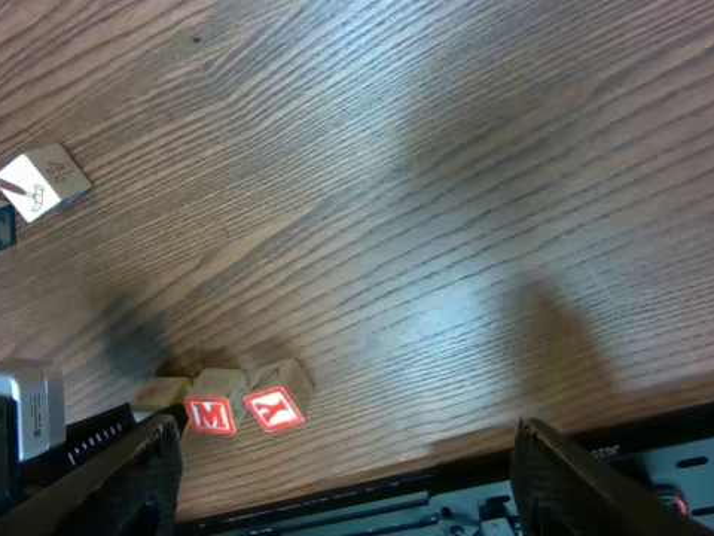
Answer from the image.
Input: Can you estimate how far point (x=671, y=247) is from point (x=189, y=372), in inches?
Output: 12.0 in
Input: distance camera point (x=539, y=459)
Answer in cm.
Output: 8.4 cm
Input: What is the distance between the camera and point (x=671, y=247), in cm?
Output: 25.2 cm
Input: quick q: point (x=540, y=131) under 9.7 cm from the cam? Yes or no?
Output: no
